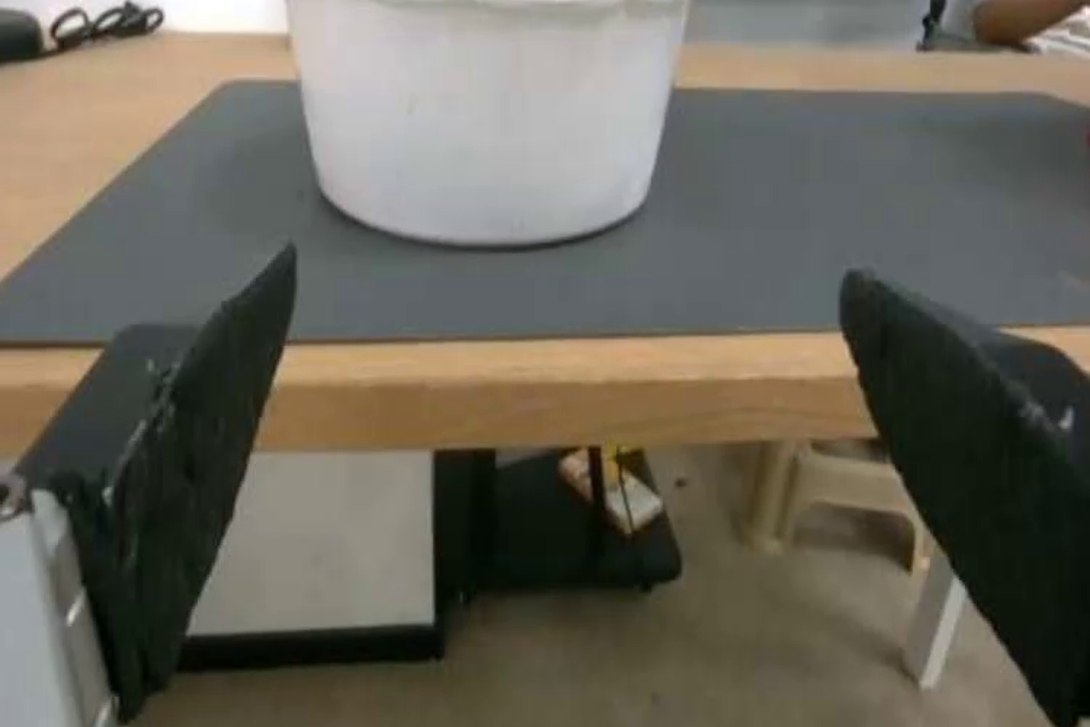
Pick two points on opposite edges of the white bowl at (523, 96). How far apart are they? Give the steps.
Physical size: about 18.8 cm
Opposite edges: (303, 96), (669, 96)
Apparent size = 669 - 303 = 366 px
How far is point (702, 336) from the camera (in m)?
0.313
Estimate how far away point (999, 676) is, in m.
1.195
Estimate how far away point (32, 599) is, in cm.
6.6
